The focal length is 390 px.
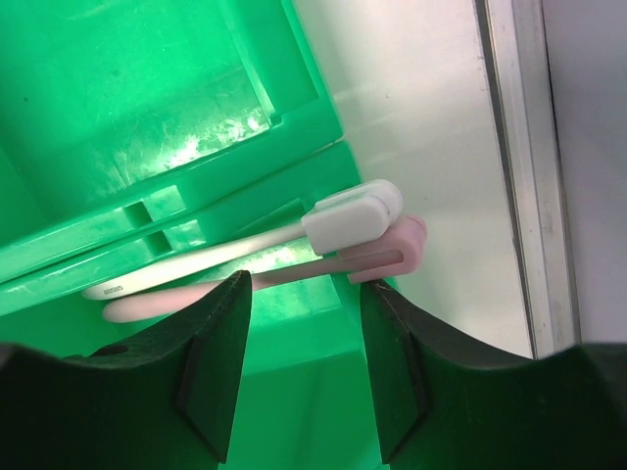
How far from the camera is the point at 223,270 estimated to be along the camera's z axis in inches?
7.69

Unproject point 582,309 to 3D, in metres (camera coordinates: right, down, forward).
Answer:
(0.164, 0.046, 0.231)

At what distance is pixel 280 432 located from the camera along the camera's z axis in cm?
18.5

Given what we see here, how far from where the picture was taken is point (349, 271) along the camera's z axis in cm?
13.0

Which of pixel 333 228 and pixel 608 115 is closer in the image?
pixel 333 228

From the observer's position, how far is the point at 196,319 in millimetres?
95

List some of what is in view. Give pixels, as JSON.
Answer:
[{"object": "white toothbrush", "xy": [256, 241]}, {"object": "pink toothbrush", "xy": [293, 278]}]

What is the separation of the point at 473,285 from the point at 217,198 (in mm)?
129

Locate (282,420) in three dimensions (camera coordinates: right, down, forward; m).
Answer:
(-0.014, 0.093, 0.190)

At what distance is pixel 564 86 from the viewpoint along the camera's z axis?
0.178m

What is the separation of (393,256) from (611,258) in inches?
5.32

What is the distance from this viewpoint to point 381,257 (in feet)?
0.400

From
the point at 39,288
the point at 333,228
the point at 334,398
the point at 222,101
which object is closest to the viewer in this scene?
the point at 333,228

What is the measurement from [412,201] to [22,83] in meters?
0.189

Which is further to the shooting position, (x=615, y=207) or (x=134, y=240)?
(x=615, y=207)

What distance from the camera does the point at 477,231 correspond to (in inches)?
6.96

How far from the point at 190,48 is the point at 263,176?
2.97 inches

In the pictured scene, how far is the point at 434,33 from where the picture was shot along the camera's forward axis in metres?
0.149
